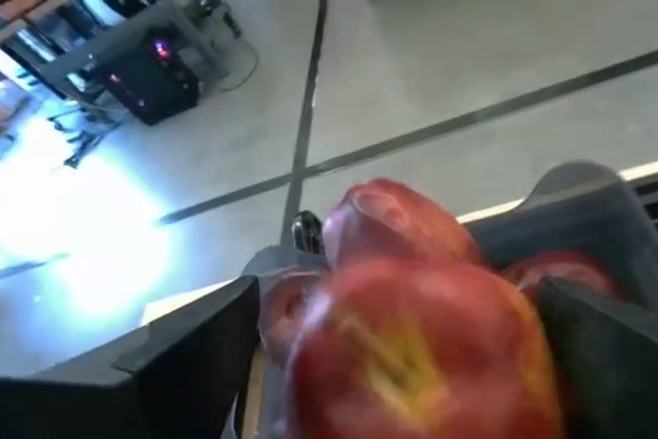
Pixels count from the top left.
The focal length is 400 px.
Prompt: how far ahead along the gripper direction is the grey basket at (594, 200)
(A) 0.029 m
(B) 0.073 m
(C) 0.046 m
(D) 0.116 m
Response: (B)

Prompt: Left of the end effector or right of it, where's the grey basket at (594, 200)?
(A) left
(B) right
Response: (B)

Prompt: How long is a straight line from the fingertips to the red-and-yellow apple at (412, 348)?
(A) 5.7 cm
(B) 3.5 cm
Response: (B)

